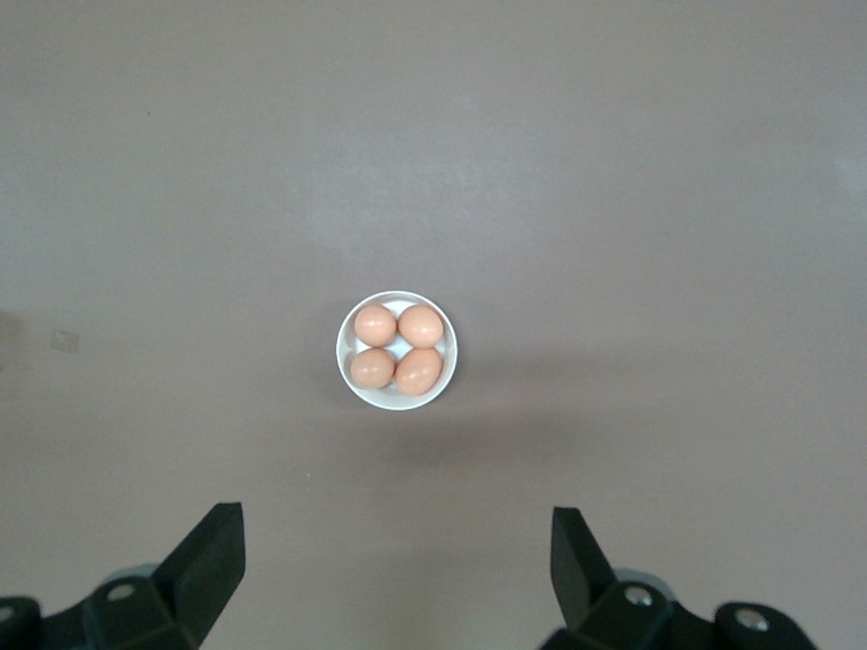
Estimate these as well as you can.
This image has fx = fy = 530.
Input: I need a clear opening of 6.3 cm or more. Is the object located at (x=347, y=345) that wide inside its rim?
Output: Yes
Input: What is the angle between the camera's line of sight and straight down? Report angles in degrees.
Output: 7 degrees
